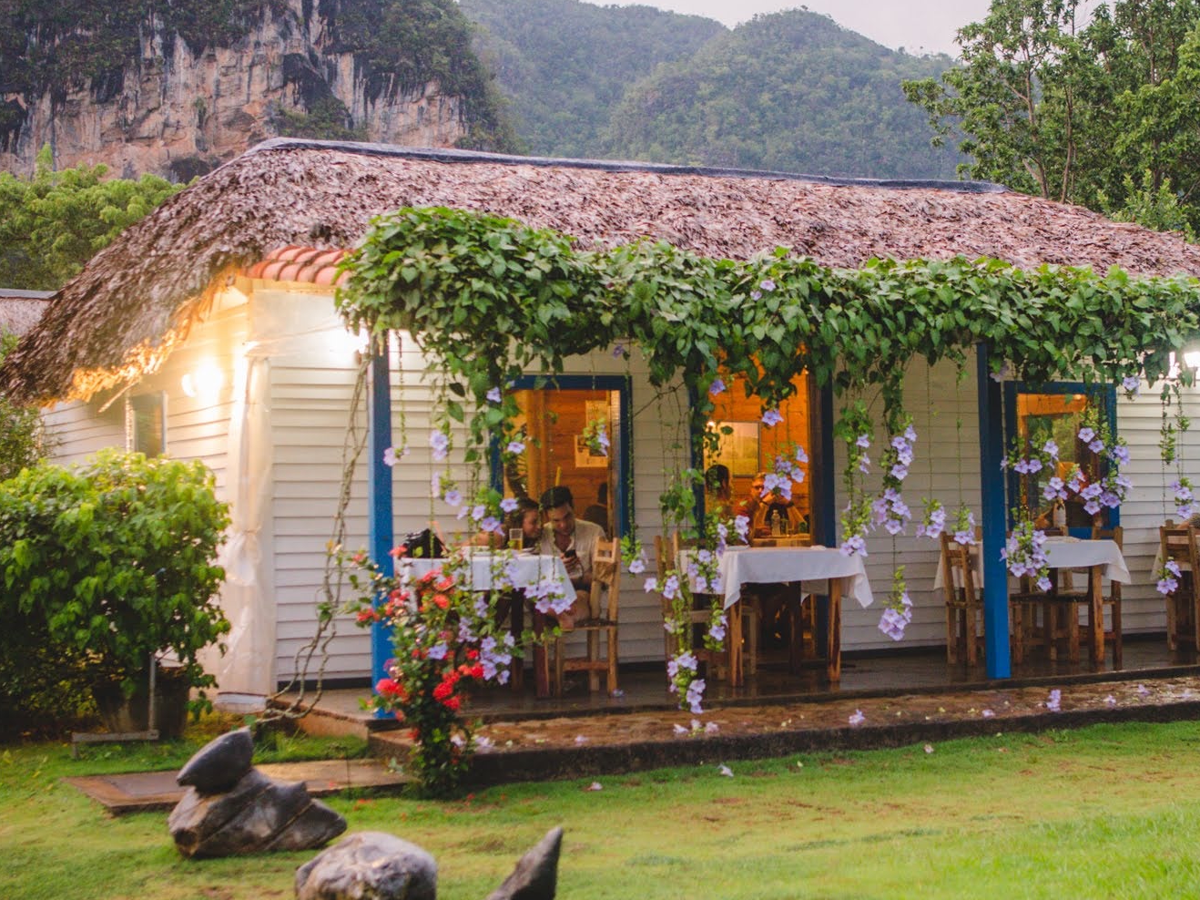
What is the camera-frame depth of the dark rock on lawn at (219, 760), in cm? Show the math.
Edge pixels: (188, 786), (247, 727)
Real size parallel to the image plane ≈ 33.3 cm
Size in pixels = √((247 − 188)² + (786 − 727)²) = 83 px
Focal length ≈ 1340 px
Depth = focal length × real size / size in pixels = 1340 × 33.3 / 83 = 537.6 cm
